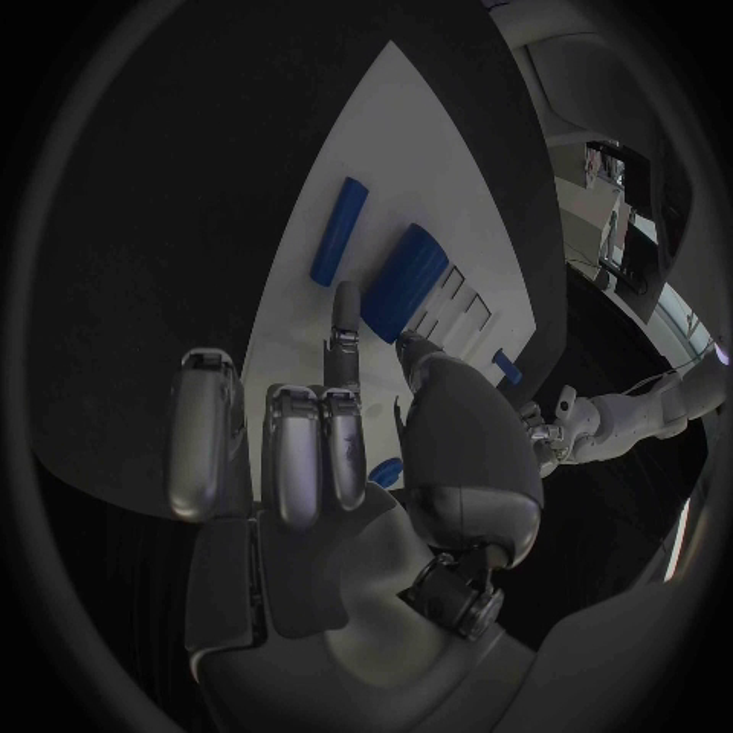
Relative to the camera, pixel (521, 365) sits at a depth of 13.7 inches.
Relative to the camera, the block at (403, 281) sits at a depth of 4.7 inches.
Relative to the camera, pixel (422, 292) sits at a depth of 4.9 inches.
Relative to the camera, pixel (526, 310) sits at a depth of 9.8 inches.
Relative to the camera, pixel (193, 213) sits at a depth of 3.1 inches.
